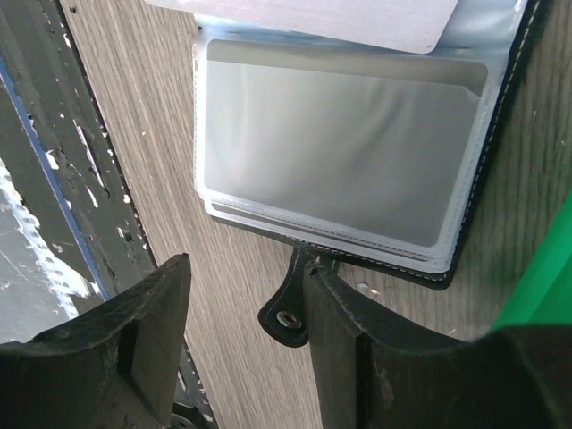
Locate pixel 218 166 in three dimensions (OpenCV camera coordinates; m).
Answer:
(-0.025, -0.018, 0.144)

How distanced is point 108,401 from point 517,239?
130 millimetres

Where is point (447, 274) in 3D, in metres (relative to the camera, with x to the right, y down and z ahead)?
(0.056, 0.021, 0.141)

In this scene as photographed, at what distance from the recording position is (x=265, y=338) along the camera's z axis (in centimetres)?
21.5

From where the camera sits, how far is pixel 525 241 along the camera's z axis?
5.24 inches

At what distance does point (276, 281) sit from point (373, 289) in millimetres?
47

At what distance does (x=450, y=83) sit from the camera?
0.350ft

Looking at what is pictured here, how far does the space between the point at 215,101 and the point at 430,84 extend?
6.9 centimetres

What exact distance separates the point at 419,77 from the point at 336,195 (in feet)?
0.140

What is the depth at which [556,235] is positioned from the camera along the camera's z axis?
10.0cm

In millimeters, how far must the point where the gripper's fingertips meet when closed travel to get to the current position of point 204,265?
67

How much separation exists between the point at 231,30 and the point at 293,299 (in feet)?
0.318

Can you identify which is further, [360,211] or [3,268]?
[3,268]

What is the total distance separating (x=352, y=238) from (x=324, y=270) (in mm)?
16

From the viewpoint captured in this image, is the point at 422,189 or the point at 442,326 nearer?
the point at 422,189

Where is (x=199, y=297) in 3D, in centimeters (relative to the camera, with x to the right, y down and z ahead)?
(-5.1, 4.9, 22.3)

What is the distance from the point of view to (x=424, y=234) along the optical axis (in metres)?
0.125

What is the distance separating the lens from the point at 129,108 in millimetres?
177

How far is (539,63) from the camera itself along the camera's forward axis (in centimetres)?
10.9

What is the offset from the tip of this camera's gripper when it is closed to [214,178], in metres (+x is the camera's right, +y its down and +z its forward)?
(-0.011, -0.034, -0.002)

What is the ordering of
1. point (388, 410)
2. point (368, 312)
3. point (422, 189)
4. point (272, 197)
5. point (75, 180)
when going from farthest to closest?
point (75, 180) → point (272, 197) → point (422, 189) → point (368, 312) → point (388, 410)

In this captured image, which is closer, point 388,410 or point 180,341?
point 388,410

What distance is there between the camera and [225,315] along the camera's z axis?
22.1cm

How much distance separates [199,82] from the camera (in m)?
0.134

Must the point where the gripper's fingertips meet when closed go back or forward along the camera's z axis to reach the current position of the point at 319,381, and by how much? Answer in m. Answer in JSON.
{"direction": "back", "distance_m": 0.033}

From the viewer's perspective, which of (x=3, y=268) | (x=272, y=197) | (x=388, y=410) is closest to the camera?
(x=388, y=410)

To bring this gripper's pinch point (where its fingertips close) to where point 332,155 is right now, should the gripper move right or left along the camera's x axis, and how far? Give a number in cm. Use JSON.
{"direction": "right", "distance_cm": 3.1}
